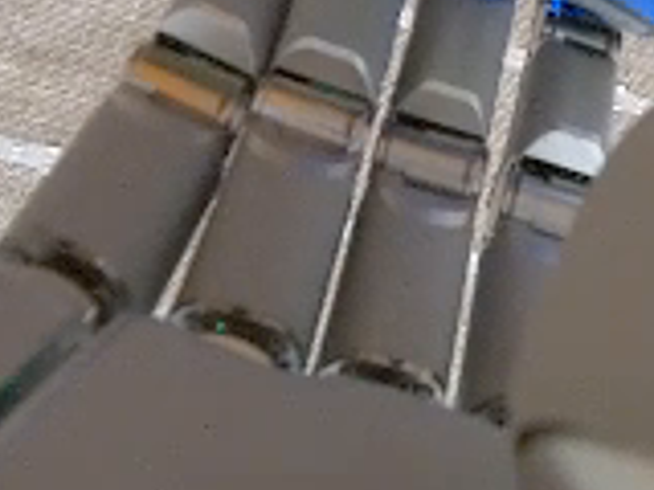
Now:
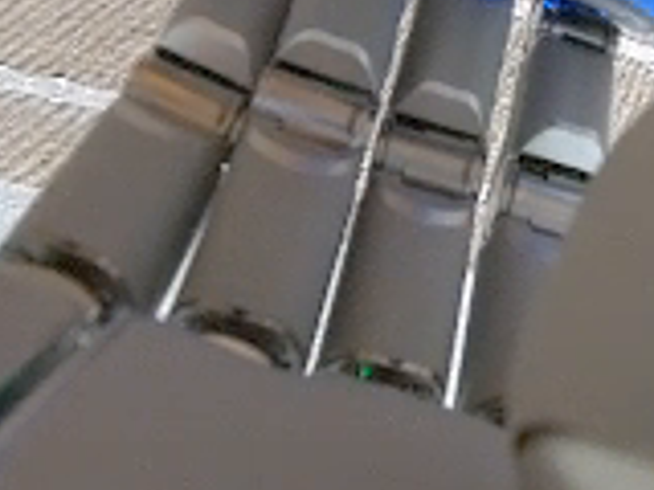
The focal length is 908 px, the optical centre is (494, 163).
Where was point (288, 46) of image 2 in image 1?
moved
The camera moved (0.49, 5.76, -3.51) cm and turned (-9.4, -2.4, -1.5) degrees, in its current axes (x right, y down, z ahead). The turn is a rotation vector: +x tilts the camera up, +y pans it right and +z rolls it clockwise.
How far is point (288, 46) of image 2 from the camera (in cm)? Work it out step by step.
Match in image 1: it moved, so can't triangulate
Depth ~ 11.0 cm
